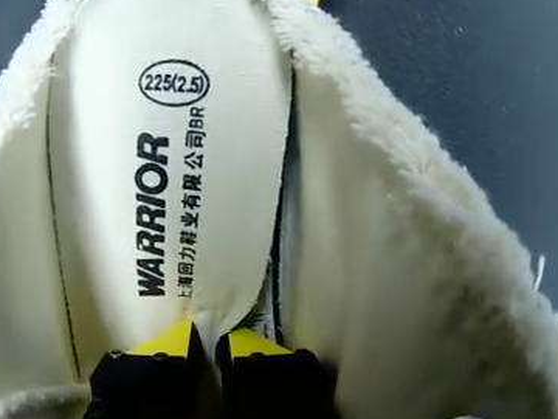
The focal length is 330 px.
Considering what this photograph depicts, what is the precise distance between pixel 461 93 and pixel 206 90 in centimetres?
9.3

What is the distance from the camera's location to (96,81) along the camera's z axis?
0.235 feet

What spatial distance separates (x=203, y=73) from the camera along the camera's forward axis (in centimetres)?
7.5

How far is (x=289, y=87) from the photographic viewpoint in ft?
0.26

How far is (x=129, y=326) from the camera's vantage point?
0.299 feet

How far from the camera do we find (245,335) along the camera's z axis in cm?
9.4

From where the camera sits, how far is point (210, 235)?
8.9 centimetres

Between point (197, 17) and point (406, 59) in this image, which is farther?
point (406, 59)

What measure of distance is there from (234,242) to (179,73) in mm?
48

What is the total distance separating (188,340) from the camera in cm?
8.4

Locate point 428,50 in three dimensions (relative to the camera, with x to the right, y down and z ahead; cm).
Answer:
(5.9, -5.7, 10.4)

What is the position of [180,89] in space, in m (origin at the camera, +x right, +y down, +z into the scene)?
(-0.024, -0.030, 0.076)

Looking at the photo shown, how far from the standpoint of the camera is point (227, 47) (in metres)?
0.07

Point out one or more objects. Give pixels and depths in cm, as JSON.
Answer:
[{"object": "cream oval insole", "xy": [169, 151], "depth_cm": 8.0}]

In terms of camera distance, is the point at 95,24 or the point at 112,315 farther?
the point at 112,315

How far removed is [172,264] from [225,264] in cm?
1.5
